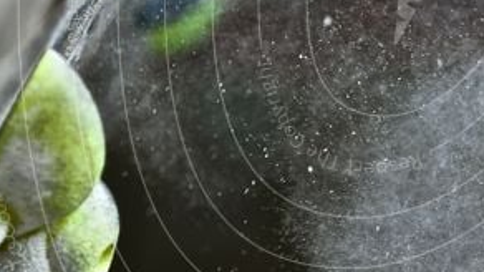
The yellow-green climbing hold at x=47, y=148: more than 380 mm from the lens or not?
yes
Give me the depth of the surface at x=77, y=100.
around 727 mm
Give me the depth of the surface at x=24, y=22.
around 726 mm
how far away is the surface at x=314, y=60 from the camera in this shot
around 734 mm
